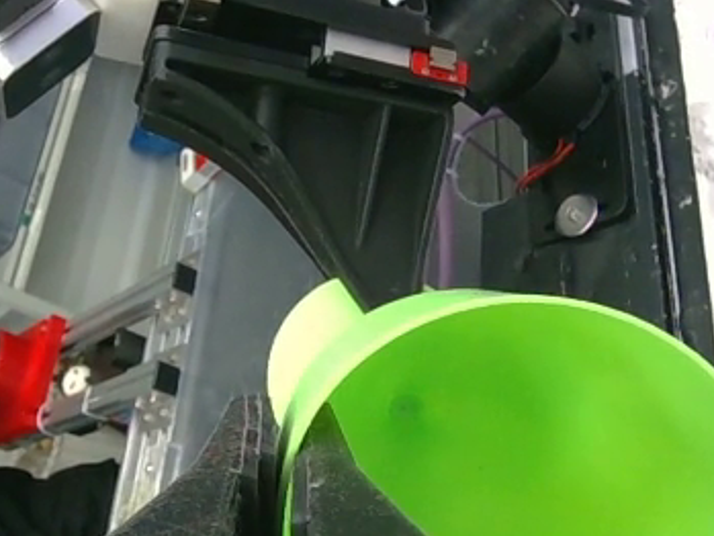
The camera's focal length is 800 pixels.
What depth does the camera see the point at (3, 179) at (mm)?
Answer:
2059
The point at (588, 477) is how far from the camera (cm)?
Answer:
15.4
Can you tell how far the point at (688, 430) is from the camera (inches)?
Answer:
5.4
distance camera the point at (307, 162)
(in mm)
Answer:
268
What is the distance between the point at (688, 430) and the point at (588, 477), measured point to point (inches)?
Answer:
0.9
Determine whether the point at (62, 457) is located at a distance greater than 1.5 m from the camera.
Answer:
No
